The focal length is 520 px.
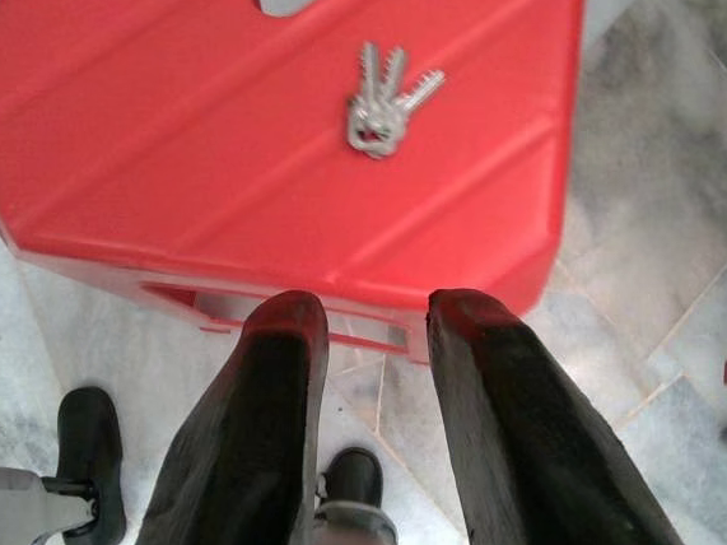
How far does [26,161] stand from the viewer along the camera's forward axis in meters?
0.219

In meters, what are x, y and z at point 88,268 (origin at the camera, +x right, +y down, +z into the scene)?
(-0.127, -0.002, 0.235)

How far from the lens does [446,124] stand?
0.214 m

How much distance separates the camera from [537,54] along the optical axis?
8.55 inches

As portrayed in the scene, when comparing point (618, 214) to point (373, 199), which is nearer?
point (373, 199)

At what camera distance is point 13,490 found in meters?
0.441

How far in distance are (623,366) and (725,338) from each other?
0.435ft

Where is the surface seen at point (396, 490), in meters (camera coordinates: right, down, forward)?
(0.040, 0.264, 0.621)

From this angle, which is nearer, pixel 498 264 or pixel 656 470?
pixel 498 264

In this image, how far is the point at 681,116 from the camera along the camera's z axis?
671 millimetres

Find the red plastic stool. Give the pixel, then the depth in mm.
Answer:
(185, 159), 216 mm

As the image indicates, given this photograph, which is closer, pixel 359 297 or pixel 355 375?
pixel 359 297

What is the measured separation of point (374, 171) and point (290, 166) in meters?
0.035

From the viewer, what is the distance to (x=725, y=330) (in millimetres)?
639

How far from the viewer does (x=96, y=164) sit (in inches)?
8.54

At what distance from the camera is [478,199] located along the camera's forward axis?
21.0 cm

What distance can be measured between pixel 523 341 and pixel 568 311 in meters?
0.623

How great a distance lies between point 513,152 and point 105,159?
0.173 m
